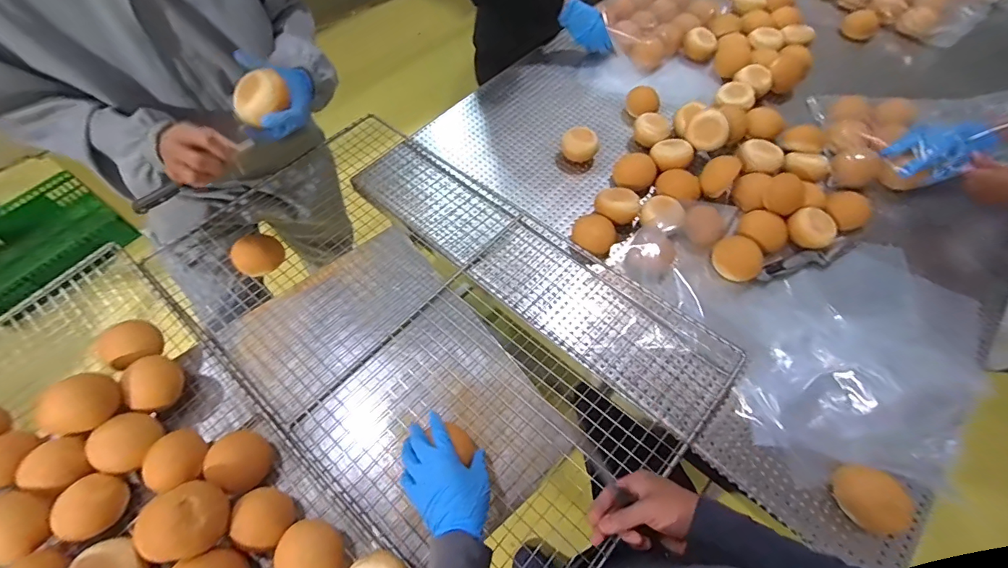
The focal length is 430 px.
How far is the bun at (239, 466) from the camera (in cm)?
58.5
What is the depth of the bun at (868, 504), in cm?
55.9
